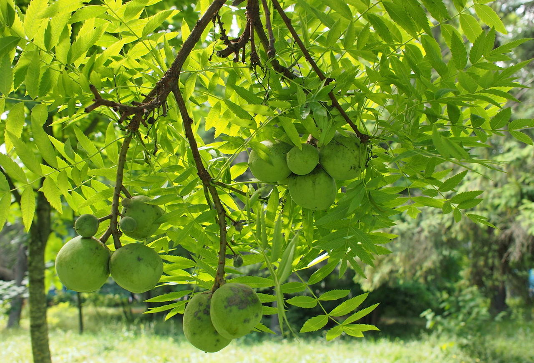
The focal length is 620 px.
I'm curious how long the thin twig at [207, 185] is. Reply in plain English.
around 195 millimetres

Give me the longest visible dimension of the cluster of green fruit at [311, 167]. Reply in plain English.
I'd put the cluster of green fruit at [311, 167] at 107 millimetres.

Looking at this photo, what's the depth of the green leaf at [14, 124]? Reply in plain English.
Estimated at 630 millimetres.

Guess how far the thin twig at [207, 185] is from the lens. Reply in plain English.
The depth is 595 millimetres.

